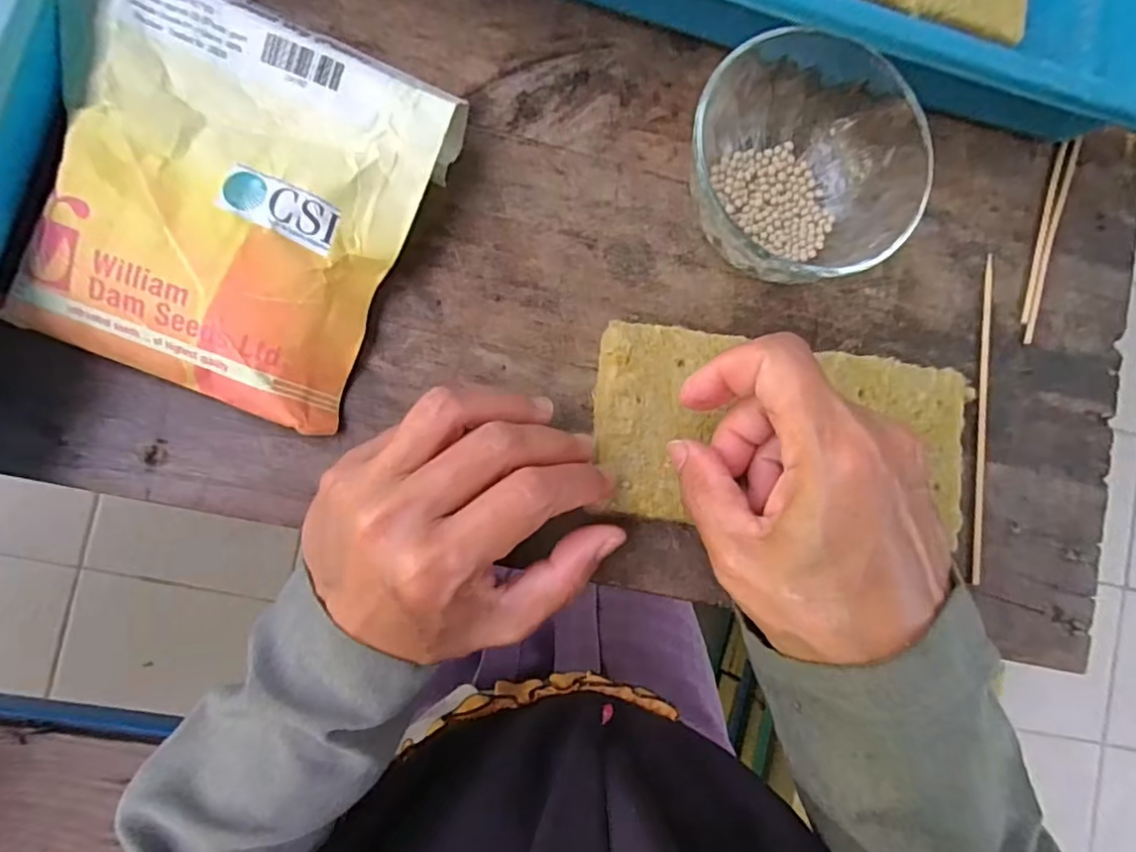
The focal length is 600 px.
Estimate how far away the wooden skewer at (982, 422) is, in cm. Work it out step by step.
Endpoints: (988, 254), (974, 585)
Real span ~ 14.9 cm
Apparent span = sqrt((988 - 974)**2 + (585 - 254)**2) = 331 px
Depth = focal length * real span / apparent span = 600 * 14.9 / 331 = 27.0 cm
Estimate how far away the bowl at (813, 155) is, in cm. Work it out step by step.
Endpoints: (808, 28), (808, 284)
Real span ~ 10.1 cm
Apparent span = 284 - 28 = 256 px
Depth = focal length * real span / apparent span = 600 * 10.1 / 256 = 23.7 cm
